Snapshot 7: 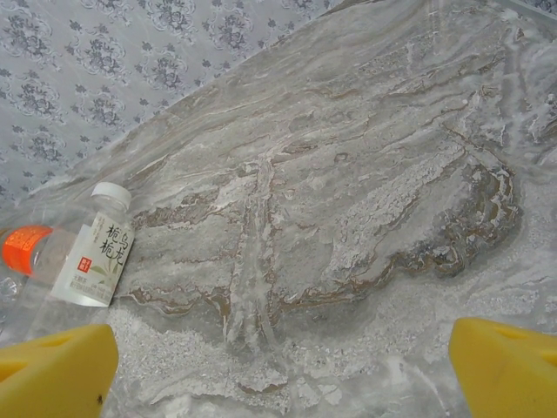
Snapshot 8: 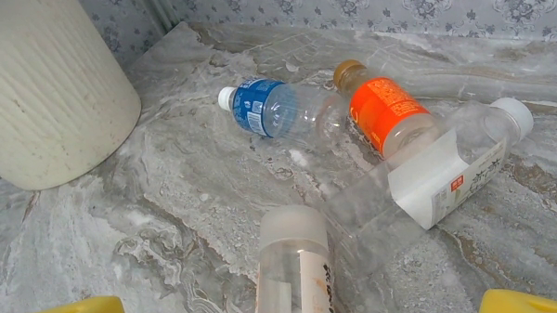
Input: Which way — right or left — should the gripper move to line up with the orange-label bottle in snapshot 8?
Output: Right.
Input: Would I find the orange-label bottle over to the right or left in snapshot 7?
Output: Left.
